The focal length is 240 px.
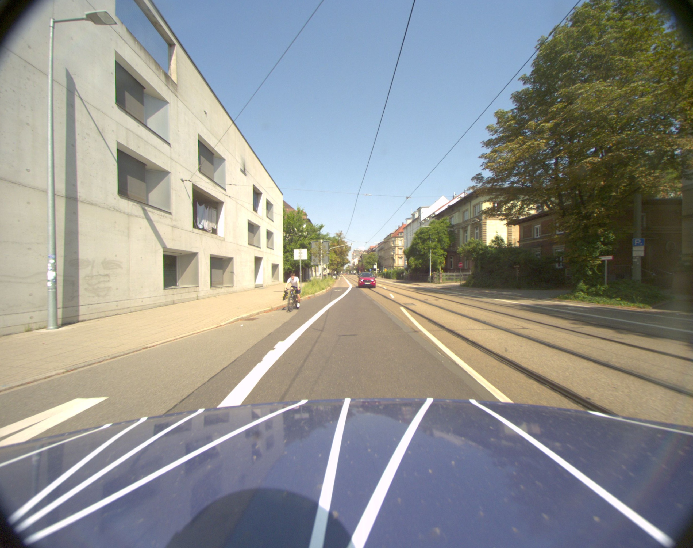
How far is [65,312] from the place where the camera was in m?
7.24

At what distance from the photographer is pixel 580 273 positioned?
13940 millimetres

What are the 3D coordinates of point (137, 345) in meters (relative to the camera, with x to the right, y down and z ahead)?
(-5.34, 1.75, 6.17)

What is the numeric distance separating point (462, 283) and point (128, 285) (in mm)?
32745

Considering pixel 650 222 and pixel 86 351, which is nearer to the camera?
pixel 86 351

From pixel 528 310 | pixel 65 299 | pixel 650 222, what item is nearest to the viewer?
pixel 65 299

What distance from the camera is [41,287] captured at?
6.65 meters

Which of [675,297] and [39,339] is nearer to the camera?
[39,339]

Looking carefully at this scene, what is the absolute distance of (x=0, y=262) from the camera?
5.85m

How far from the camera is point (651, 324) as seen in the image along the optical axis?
7378mm

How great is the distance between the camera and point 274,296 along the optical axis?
56.4ft

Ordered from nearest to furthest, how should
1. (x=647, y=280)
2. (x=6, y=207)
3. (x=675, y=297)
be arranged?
(x=6, y=207) → (x=675, y=297) → (x=647, y=280)

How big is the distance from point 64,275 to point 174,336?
3.80 meters

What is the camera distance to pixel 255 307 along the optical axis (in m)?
12.0

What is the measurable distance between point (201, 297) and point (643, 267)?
3434cm

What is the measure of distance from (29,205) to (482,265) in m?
28.5

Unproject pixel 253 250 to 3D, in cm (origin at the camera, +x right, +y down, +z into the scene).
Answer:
(-858, -240, 2216)

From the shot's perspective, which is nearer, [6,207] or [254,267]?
[6,207]

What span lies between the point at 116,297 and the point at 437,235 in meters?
36.4

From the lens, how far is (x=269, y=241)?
2812 centimetres

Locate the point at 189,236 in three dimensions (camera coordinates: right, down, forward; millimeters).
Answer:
(-8500, -2130, 13096)

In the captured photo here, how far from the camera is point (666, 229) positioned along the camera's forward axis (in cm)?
2038

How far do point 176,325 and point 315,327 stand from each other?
4712 millimetres
